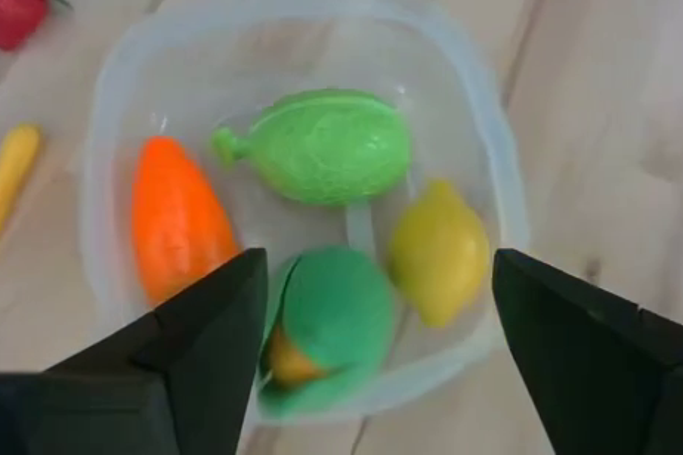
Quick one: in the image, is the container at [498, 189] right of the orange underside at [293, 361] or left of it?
right
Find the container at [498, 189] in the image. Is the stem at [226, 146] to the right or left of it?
left
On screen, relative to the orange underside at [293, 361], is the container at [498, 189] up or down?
up
